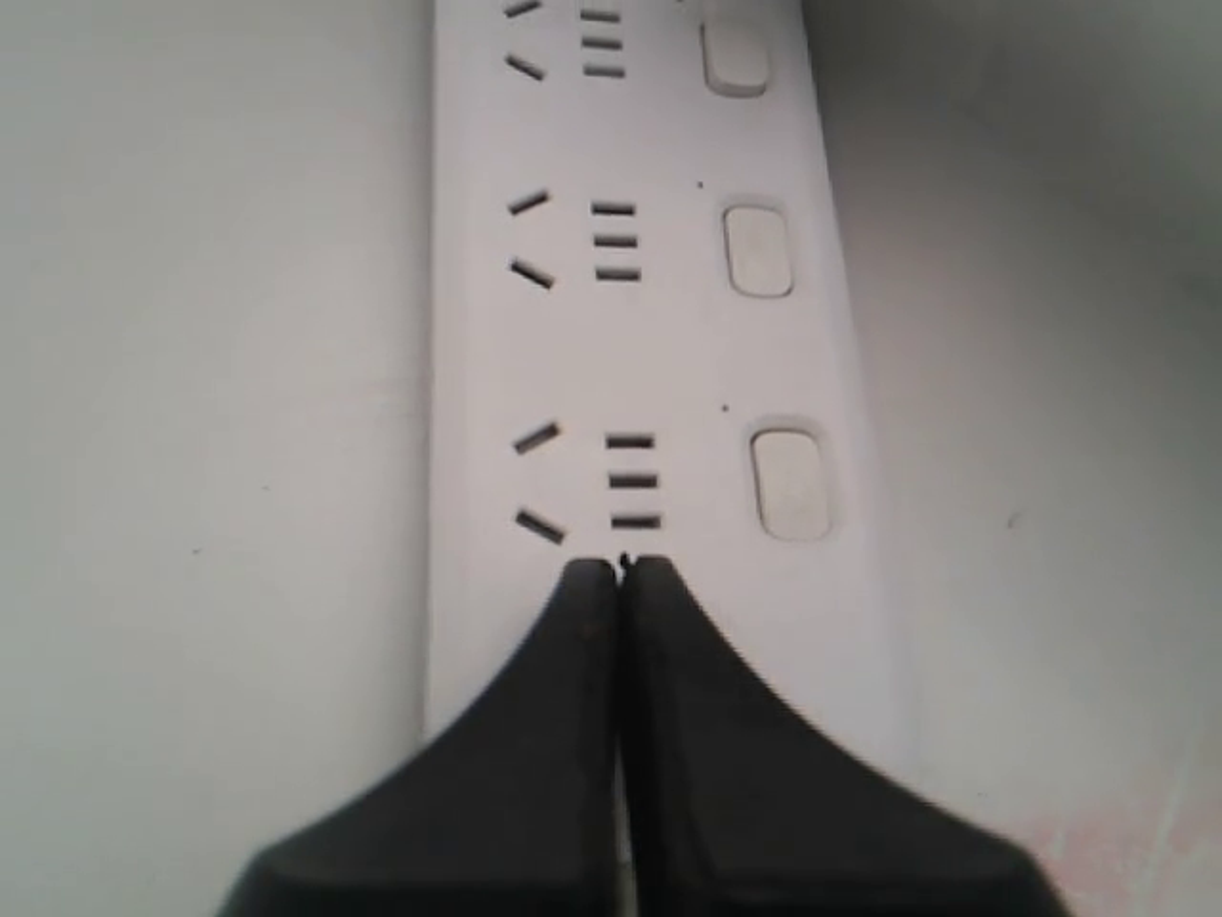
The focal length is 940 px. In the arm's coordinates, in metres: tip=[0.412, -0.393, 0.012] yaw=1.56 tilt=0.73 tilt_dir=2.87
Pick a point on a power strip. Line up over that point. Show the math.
Power strip: at (646, 381)
Spot straight below the gripper: (572, 683)
Gap right in the picture ≈ 0.007 m
Gap up in the picture ≈ 0.045 m
Picture right, in the arm's axes = (cos(yaw), sin(yaw)) = (cos(1.56), sin(1.56)) = (0.011, 1.000)
Picture up, in the arm's axes = (-sin(yaw), cos(yaw)) = (-1.000, 0.011)
Move = gap right × picture right + gap up × picture up = 0.007 × (0.011, 1.000) + 0.045 × (-1.000, 0.011) = (-0.045, 0.007) m
Goal = tip + move = (0.412, -0.393) + (-0.045, 0.007) = (0.367, -0.386) m
Length of the move = √((-0.045)² + 0.007²) = 0.046 m
Already lined up (within 0.02 m)? 0.046 ≥ 0.02, so no
